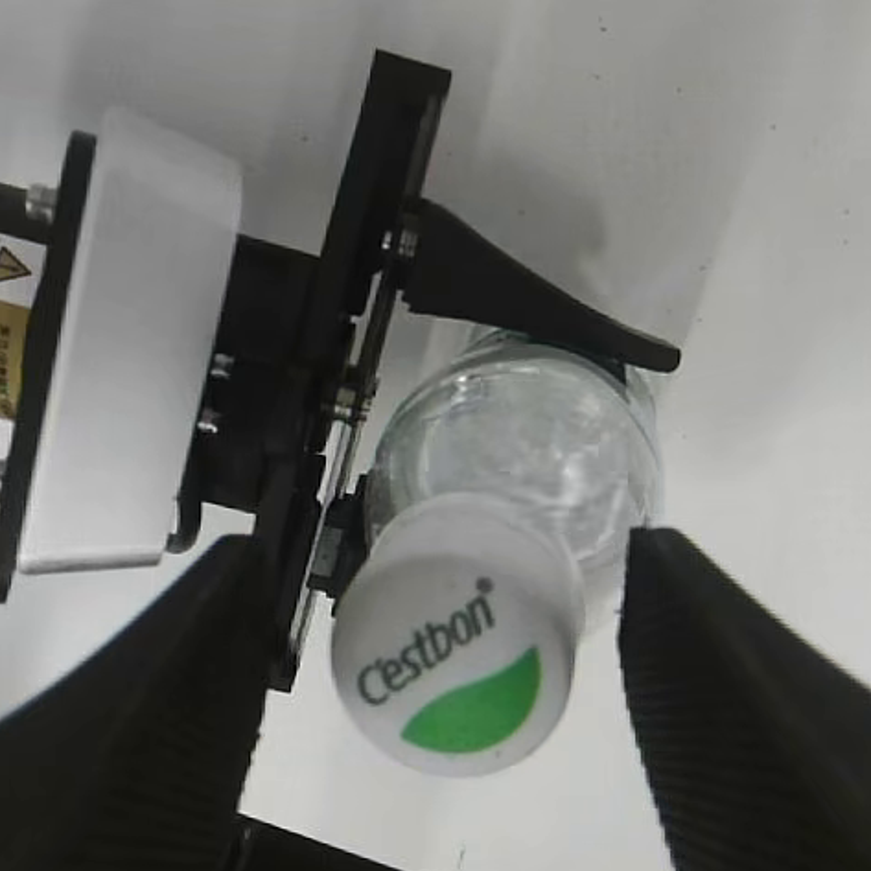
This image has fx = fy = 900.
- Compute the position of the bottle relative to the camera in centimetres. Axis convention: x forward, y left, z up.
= (15.8, -1.0, -1.2)
